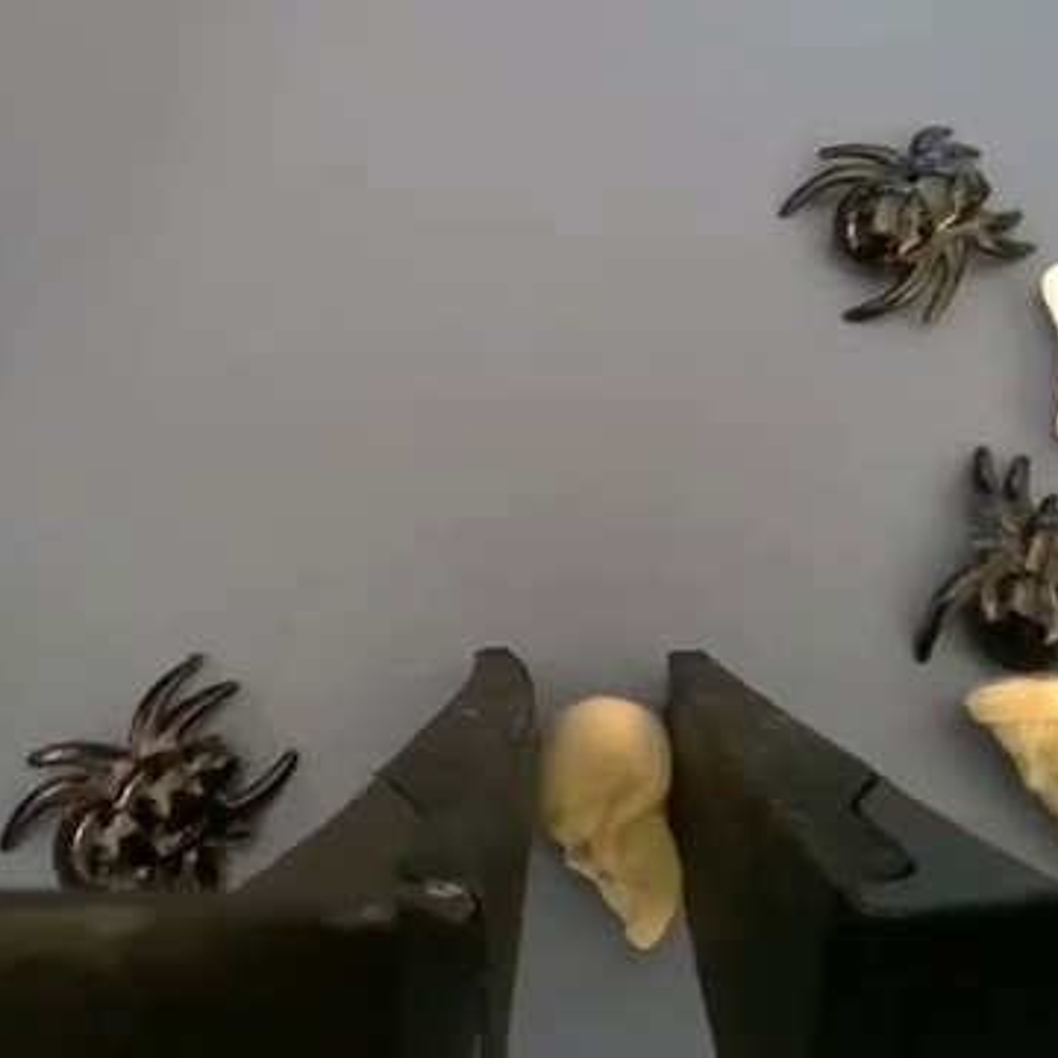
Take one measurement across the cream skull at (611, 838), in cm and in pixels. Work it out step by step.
True span ≈ 2.4 cm
Edge pixels: (597, 697), (620, 922)
Span in pixels = √((620 - 597)² + (922 - 697)²) = 226 px
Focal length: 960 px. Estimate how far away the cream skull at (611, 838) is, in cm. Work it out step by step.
Distance from the camera = focal length · true span / span in pixels = 960 · 2.4 / 226 = 10.2 cm
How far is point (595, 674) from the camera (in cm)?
11.2
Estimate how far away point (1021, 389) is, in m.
0.122
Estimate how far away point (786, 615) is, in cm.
11.5
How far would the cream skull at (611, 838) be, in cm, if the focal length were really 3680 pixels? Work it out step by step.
Distance from the camera = focal length · true span / span in pixels = 3680 · 2.4 / 226 = 39.1 cm
